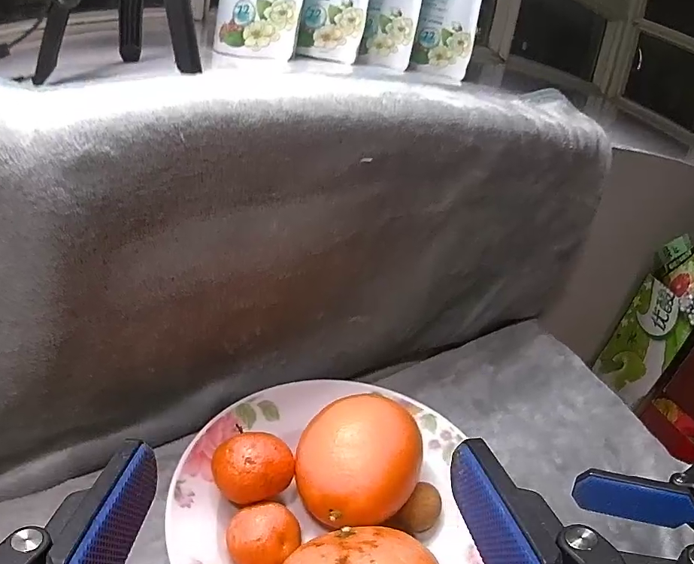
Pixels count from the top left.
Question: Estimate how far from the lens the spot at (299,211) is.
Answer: 21.6 cm.

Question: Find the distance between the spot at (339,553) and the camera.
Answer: 15.5 cm.

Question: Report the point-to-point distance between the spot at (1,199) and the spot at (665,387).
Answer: 84.4 cm.

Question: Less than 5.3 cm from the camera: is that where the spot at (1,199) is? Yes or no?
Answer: No.

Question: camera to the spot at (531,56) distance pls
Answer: 131.4 cm.

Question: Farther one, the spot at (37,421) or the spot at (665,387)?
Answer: The spot at (665,387).

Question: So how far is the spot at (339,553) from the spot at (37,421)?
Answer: 16.3 cm.

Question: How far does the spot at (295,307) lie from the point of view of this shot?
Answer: 25.1 cm.

